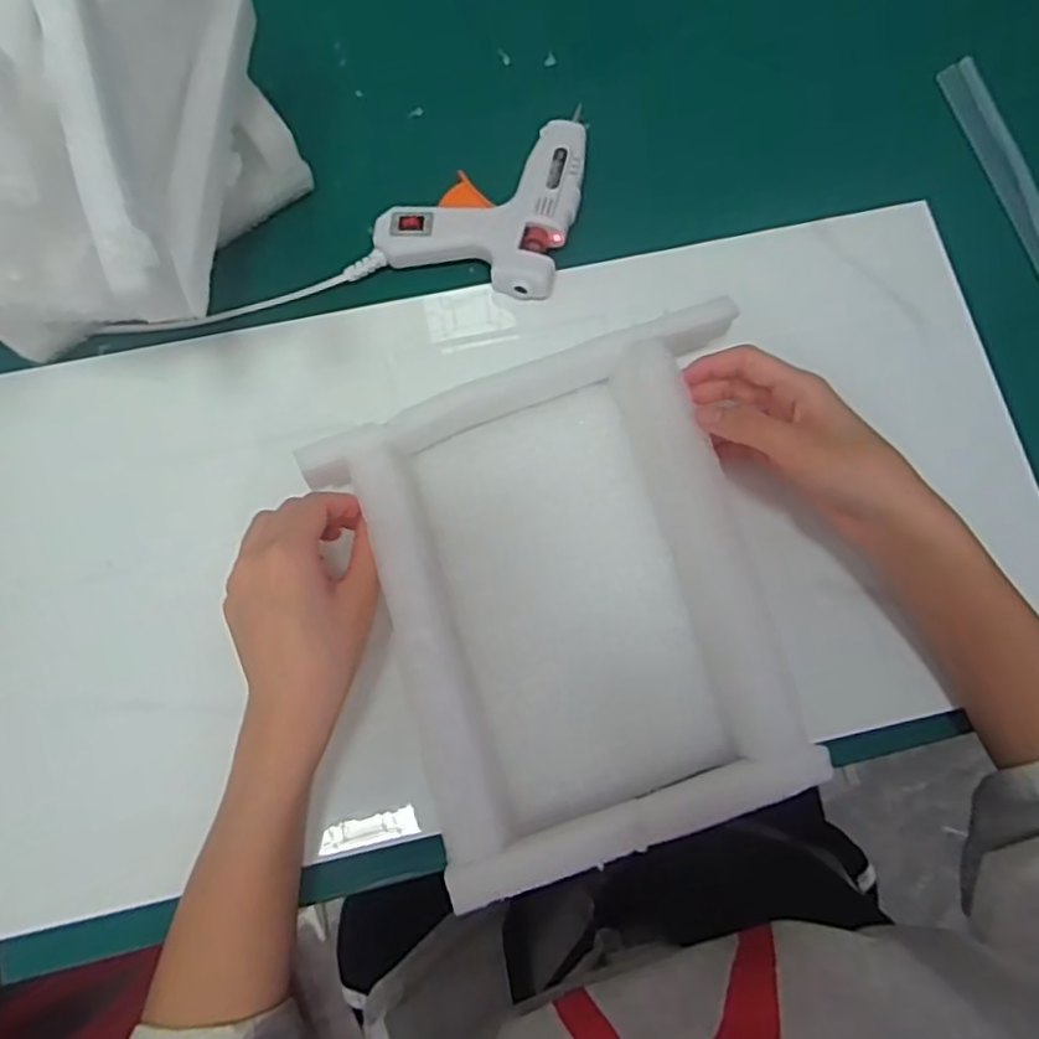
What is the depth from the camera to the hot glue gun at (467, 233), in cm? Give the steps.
Edges: (373, 248), (586, 131)
Real size parallel to the image plane ≈ 15.0 cm
Size in pixels = √((586 - 373)² + (248 - 131)²) = 243 px
Focal length ≈ 720 px
Depth = focal length · real size / size in pixels = 720 · 15.0 / 243 = 44.4 cm
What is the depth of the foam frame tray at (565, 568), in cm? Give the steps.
Edges: (512, 367), (674, 837)
Real size parallel to the image plane ≈ 24.5 cm
Size in pixels = √((674 - 512)² + (837 - 367)²) = 497 px
Depth = focal length · real size / size in pixels = 720 · 24.5 / 497 = 35.5 cm
